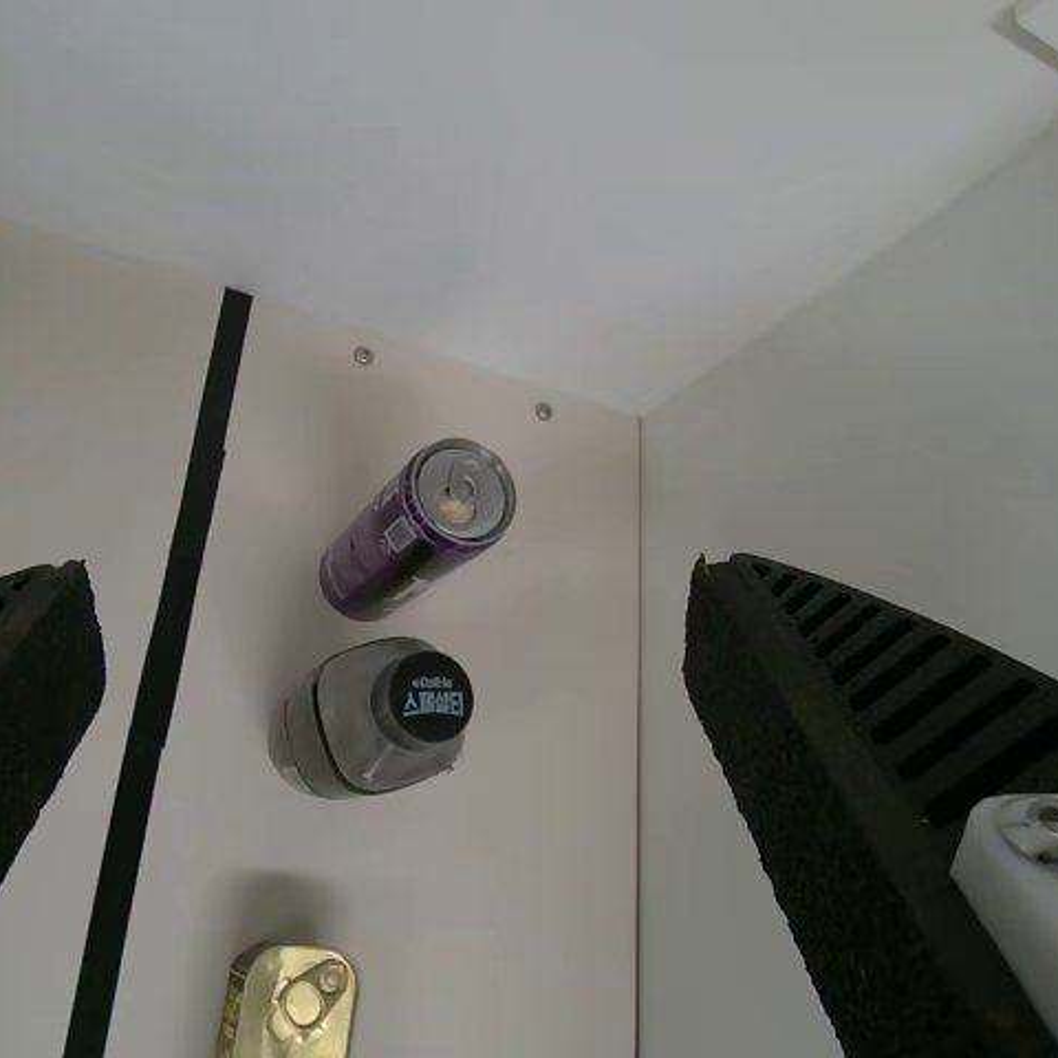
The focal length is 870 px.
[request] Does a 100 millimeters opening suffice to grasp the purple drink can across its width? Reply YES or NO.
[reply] YES
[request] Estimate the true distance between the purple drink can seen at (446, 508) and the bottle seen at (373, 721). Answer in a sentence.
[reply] Taking depth into account, the purple drink can seen at (446, 508) and the bottle seen at (373, 721) are 104 millimeters apart.
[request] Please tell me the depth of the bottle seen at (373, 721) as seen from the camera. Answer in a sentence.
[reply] By my estimate, the bottle seen at (373, 721) is 359 millimeters from the camera.
